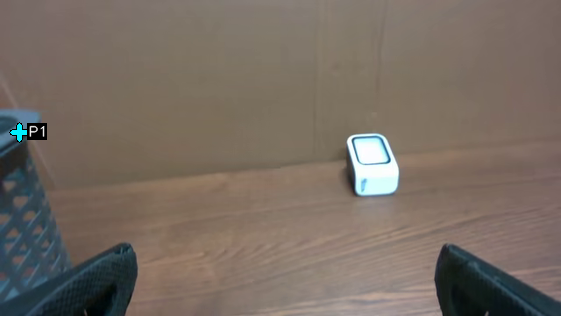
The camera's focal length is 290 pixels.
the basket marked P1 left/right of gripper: Left.
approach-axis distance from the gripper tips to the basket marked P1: 190 mm.
